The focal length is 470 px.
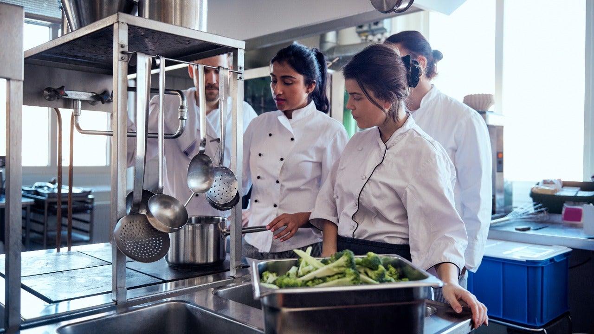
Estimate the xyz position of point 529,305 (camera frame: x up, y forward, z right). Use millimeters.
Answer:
(-652, 2238, 1098)

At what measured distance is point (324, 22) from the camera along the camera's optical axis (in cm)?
278

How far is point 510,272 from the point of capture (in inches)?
90.1

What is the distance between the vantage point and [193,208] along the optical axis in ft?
7.13

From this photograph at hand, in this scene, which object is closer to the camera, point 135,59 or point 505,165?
point 135,59

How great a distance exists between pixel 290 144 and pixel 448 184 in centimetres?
82

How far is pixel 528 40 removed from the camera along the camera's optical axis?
3.69 metres

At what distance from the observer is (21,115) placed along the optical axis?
0.98 metres

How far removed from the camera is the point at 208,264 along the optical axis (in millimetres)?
1450

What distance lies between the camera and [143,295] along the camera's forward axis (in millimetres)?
1178

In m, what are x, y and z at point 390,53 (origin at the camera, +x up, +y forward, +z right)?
(0.35, 1.44, 0.28)

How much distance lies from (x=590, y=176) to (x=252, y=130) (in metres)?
2.44

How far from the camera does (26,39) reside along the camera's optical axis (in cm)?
532

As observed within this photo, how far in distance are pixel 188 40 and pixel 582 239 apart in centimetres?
213

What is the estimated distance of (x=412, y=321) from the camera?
2.49ft

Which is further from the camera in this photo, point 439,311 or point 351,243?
point 351,243

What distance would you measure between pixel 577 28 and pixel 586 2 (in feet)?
0.61

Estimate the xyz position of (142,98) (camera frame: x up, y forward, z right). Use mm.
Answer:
(165, 1134, -369)

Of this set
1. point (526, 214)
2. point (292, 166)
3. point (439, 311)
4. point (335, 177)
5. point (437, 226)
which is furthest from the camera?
point (526, 214)

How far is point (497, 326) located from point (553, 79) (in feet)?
6.53

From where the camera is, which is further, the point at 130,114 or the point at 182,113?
the point at 130,114

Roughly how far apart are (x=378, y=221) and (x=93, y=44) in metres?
1.05

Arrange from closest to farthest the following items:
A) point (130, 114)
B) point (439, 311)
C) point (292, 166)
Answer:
point (439, 311) → point (292, 166) → point (130, 114)
